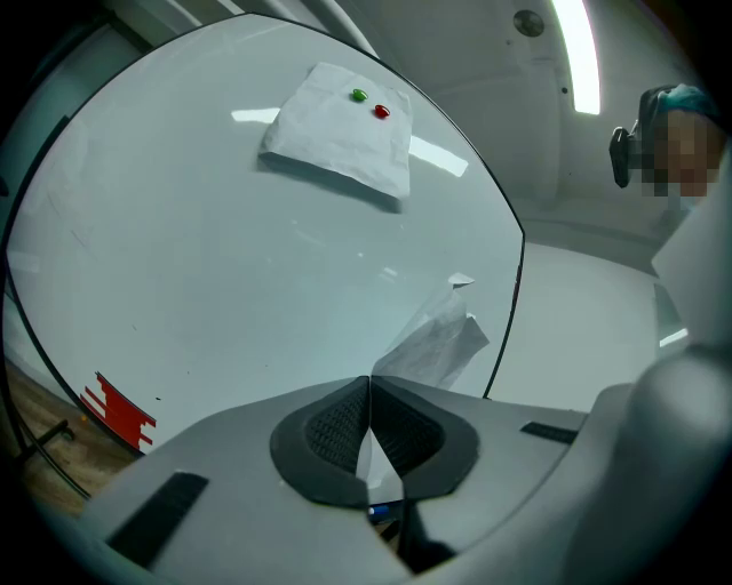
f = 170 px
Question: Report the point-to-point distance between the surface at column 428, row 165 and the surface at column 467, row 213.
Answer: Around 5.0 inches.

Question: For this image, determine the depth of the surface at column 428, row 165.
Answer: Looks like 10.5 inches.

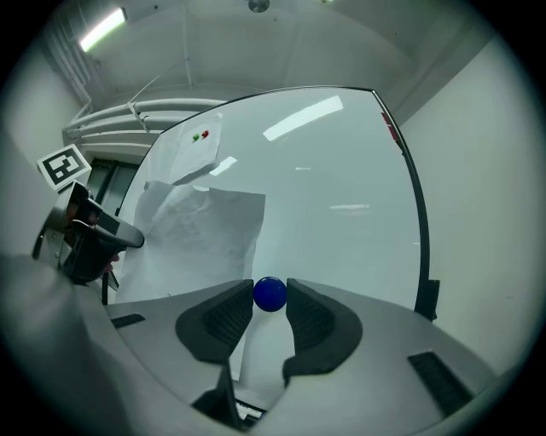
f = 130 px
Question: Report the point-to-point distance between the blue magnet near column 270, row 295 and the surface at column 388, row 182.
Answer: Around 10.1 inches.

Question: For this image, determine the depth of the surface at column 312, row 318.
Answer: Looks like 2.7 inches.

